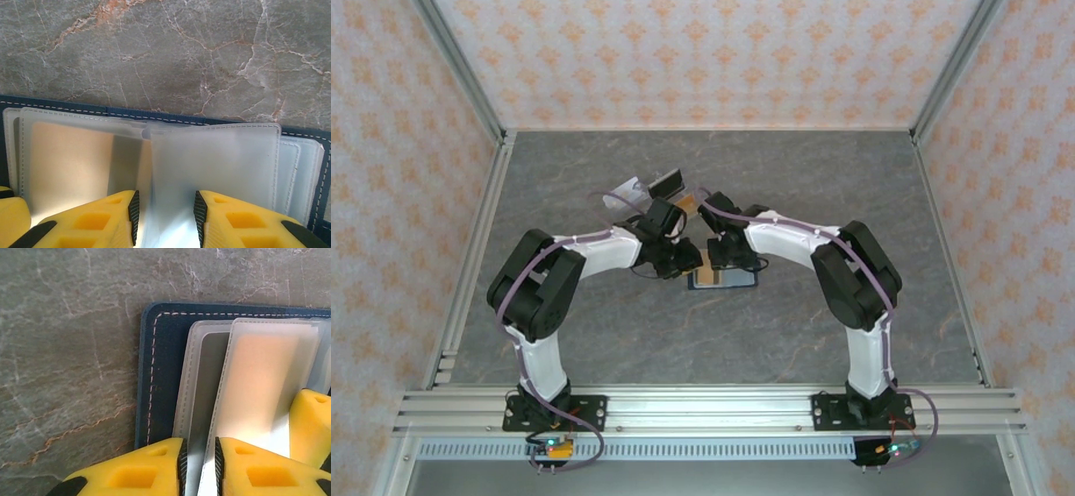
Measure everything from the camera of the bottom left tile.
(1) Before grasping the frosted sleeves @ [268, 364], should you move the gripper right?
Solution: yes
